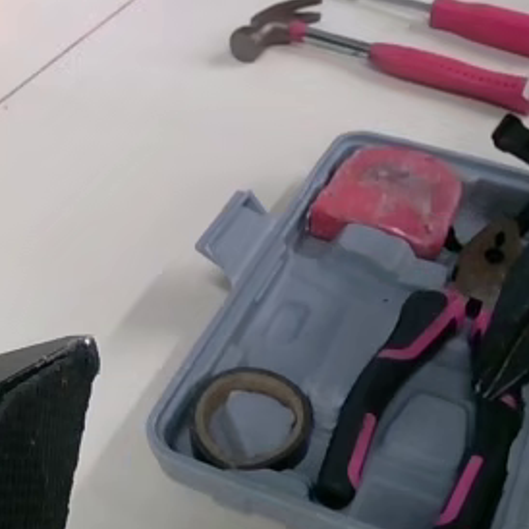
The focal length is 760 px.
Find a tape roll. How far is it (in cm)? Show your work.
Pixel: (267, 383)
Endpoints: (192, 418), (311, 418)
Span in pixels = 311 - 192 = 119 px
Real span ≈ 4.1 cm
Depth = focal length · real span / span in pixels = 760 · 4.1 / 119 = 26.2 cm
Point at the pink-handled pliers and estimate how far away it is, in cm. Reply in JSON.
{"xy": [288, 24], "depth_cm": 46.1}
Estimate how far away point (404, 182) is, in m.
0.340
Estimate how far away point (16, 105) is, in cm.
42.0
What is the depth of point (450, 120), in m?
0.412
